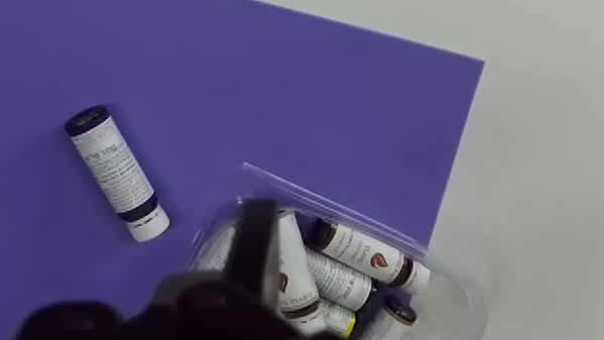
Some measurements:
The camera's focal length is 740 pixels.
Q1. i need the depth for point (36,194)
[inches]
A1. 16.8 inches

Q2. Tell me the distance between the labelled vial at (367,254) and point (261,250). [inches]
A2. 12.6 inches

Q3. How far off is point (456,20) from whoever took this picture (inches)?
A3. 17.0 inches

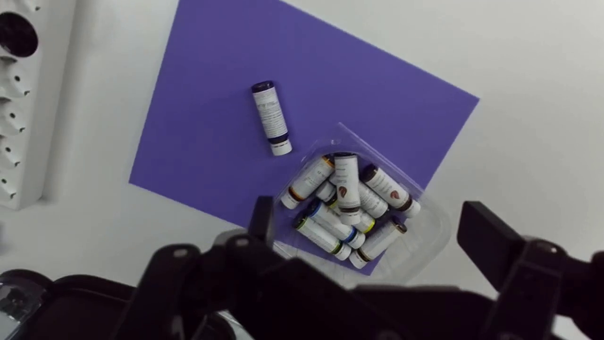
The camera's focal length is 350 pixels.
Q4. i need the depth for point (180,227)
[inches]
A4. 17.3 inches

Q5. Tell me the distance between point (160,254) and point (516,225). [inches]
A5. 17.8 inches

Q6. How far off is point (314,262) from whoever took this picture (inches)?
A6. 17.9 inches

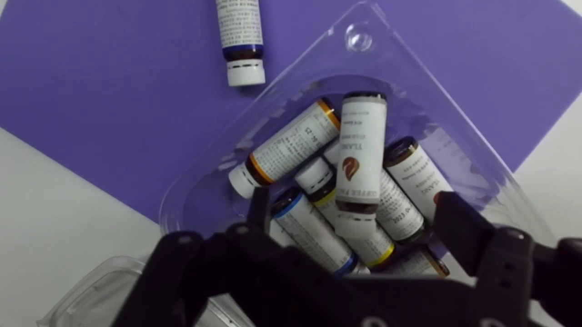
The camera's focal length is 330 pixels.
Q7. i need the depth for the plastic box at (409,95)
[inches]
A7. 8.2 inches

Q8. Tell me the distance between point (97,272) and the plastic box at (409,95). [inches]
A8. 10.0 inches

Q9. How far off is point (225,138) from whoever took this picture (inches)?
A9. 8.6 inches

